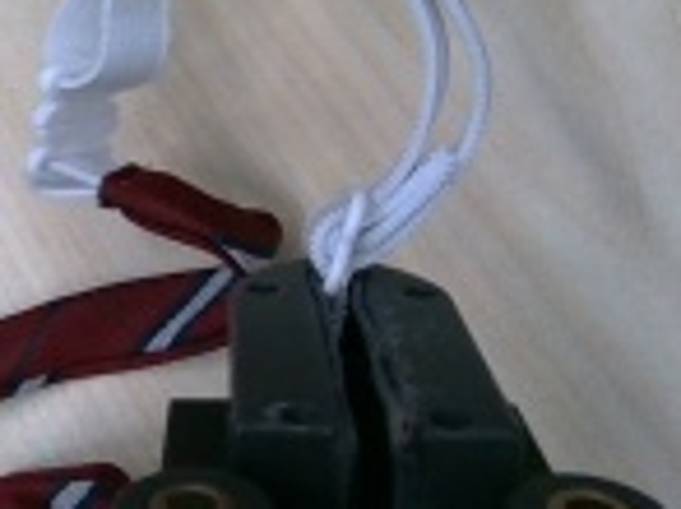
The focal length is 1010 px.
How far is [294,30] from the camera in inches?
6.77

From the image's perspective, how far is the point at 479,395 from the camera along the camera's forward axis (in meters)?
0.083

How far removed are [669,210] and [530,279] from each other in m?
0.025

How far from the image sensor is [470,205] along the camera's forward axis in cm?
17.0

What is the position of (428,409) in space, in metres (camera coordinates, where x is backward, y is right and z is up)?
(-0.080, 0.007, -0.012)

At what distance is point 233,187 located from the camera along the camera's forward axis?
16.9 centimetres

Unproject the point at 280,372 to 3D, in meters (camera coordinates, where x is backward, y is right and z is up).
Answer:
(-0.086, -0.005, -0.010)

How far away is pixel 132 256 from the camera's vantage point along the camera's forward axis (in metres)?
0.167

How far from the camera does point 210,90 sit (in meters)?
0.171

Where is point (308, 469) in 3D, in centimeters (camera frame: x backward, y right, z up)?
(-7.8, -0.3, -1.7)

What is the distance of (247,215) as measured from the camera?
6.31 inches

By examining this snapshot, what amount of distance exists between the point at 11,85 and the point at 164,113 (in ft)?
0.090

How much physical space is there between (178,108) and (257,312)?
8.0cm

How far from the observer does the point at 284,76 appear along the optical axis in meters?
0.171

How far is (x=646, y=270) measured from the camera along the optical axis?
17.0 centimetres

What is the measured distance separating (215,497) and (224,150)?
104mm

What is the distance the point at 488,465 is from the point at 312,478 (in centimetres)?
1.3

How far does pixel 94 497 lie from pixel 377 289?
73mm
